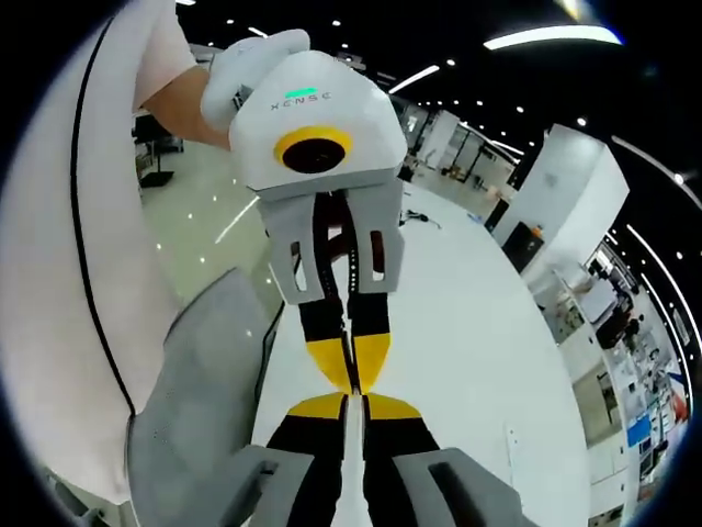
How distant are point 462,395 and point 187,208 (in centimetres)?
290.2

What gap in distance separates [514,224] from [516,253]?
1.705ft

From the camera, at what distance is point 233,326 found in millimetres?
322

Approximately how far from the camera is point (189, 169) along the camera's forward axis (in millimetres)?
2607

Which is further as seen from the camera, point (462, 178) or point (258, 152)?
point (462, 178)

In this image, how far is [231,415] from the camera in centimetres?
27.2

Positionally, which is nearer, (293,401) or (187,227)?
(293,401)

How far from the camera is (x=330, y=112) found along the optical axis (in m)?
0.057

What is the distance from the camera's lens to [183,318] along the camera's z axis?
0.236 m

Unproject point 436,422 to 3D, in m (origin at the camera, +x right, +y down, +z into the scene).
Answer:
(0.169, 0.285, 0.386)

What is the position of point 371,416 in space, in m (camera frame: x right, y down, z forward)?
(0.008, 0.056, 0.084)

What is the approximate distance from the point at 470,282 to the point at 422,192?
937 millimetres

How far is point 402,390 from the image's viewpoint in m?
0.422

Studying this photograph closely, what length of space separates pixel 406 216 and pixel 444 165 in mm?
5270

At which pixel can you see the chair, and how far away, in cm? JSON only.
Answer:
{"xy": [203, 384], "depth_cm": 24.2}

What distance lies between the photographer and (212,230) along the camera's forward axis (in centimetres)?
198.2

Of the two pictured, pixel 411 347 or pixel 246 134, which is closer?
pixel 246 134

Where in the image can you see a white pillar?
[559, 187]

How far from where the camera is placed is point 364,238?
113 mm
